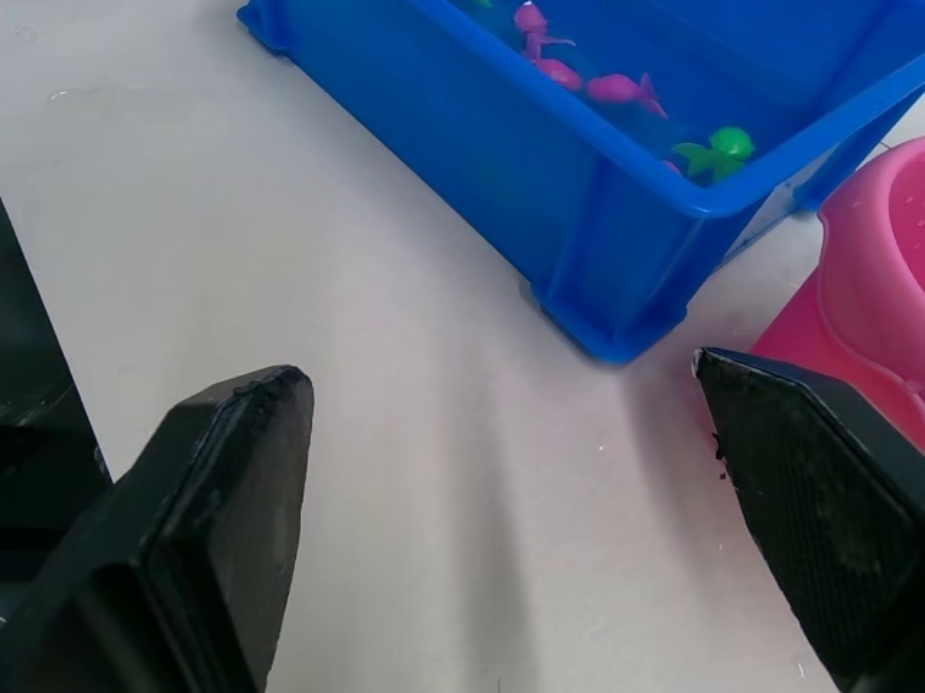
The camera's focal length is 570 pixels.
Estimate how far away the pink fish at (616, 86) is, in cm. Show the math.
True span: about 3.4 cm
Edges: (592, 80), (656, 96)
Span in pixels = sqrt((656 - 592)^2 + (96 - 80)^2) = 66 px
Depth = focal length * true span / span in pixels = 570 * 3.4 / 66 = 29.4 cm
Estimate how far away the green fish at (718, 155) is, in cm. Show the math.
True span: about 2.9 cm
Edges: (688, 167), (751, 143)
Span in pixels = sqrt((751 - 688)^2 + (167 - 143)^2) = 67 px
Depth = focal length * true span / span in pixels = 570 * 2.9 / 67 = 24.7 cm
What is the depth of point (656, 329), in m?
0.217
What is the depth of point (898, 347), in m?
0.132
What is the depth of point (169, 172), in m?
0.263
